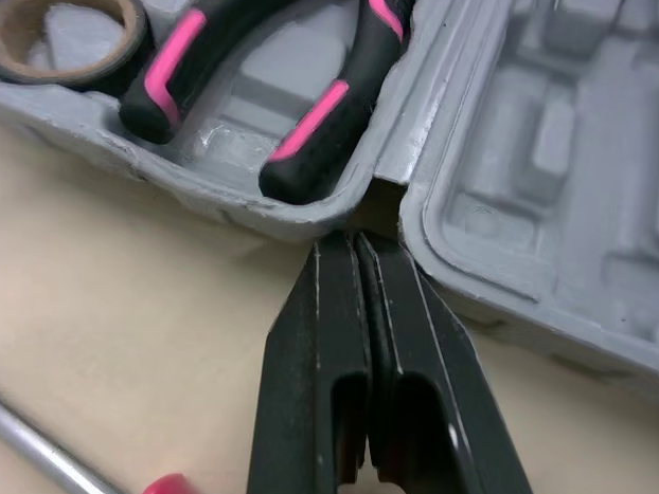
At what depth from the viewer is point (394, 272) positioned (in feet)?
0.235

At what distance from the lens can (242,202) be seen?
8.8 centimetres

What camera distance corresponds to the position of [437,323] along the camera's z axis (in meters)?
0.063

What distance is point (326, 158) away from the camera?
8.9cm

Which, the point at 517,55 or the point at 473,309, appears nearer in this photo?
the point at 473,309

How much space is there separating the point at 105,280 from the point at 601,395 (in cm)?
11.2

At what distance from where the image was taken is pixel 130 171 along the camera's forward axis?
0.098 m

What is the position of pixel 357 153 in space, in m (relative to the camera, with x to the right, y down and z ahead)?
(0.006, -0.020, 0.088)

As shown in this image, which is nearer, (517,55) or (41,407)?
(41,407)

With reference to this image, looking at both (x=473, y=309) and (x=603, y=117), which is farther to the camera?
(x=603, y=117)

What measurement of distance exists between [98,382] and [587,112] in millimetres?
141

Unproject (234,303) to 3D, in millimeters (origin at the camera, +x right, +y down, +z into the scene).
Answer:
(-22, 13, 95)

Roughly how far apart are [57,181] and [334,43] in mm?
78

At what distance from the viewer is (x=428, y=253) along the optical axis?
0.078 metres

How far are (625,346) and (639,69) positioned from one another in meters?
0.089

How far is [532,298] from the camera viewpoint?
0.258ft

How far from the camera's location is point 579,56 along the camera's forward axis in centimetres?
11.8

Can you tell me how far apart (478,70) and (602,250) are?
0.171 feet

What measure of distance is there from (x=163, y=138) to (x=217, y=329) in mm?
47

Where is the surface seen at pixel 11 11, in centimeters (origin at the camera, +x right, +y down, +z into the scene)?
(-7.5, -5.6, 9.7)

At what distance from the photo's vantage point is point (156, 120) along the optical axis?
94 millimetres
